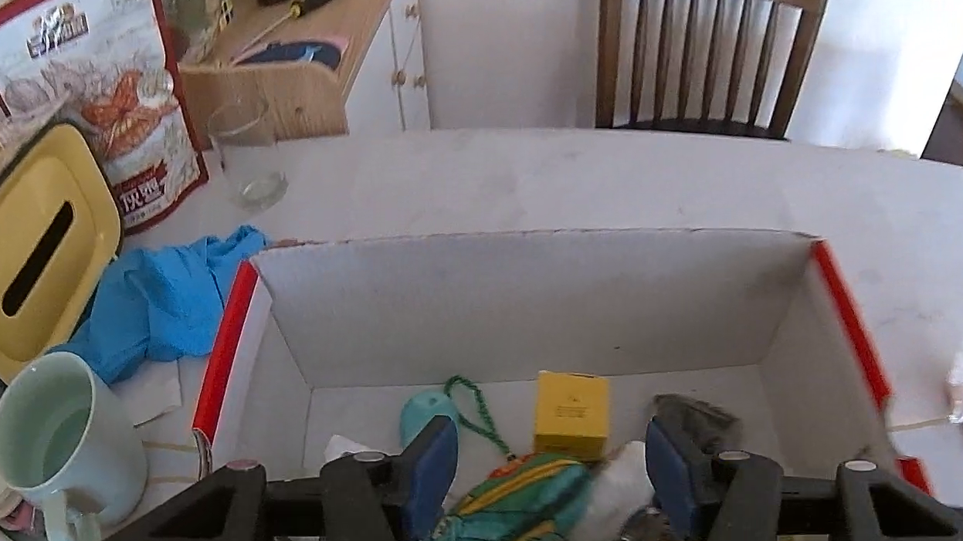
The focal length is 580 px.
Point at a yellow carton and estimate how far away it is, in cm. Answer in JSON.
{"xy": [571, 412], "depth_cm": 23.7}
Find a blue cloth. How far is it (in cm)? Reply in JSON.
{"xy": [165, 302], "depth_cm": 30.8}
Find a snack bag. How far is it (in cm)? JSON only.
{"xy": [96, 78], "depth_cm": 31.0}
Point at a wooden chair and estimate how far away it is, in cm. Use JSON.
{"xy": [704, 46], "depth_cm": 103.6}
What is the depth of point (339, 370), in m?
0.306
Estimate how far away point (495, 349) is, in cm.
30.7
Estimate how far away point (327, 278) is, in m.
0.259
